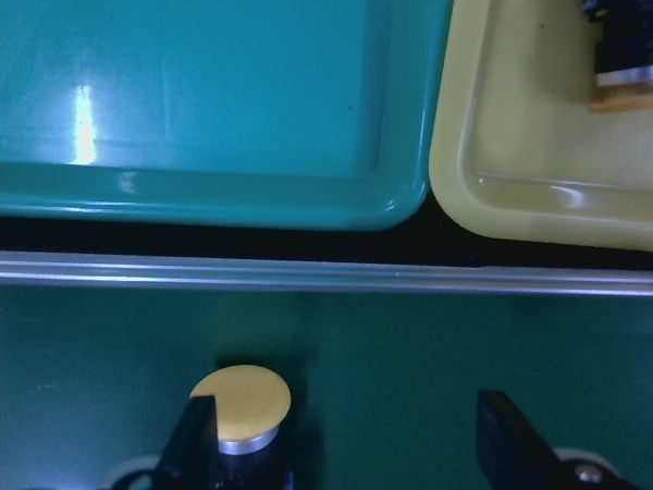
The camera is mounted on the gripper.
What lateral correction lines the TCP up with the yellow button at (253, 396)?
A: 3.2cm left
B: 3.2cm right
A
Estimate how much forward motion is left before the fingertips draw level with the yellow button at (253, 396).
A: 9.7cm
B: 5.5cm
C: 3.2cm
C
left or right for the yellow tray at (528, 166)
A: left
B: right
B
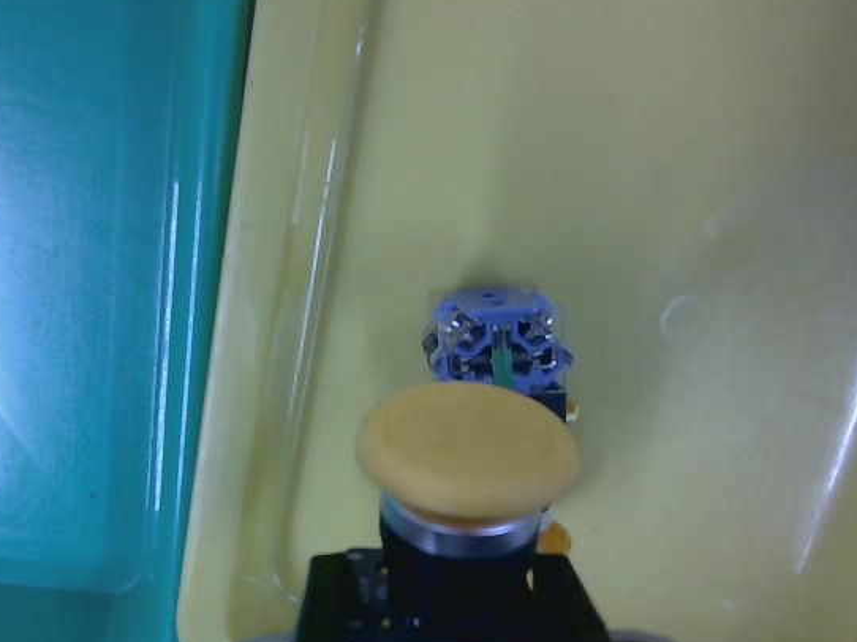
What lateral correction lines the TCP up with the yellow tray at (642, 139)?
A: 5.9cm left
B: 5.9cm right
B
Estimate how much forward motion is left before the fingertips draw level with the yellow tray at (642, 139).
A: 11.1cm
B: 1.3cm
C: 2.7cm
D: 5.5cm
D
